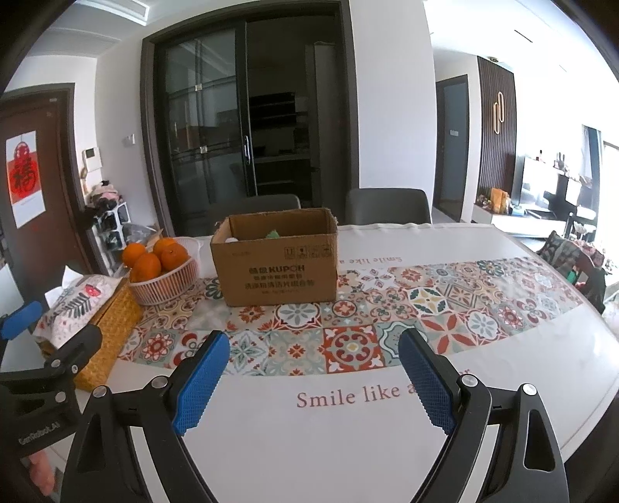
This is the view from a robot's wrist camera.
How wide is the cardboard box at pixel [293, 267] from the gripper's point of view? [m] Best guess: 0.223 metres.
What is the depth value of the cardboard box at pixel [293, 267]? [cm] 42.8 centimetres.
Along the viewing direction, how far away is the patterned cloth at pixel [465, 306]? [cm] About 42.8 centimetres.
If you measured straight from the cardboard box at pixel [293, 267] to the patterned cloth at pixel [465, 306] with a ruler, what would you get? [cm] Close to 36.7 centimetres.
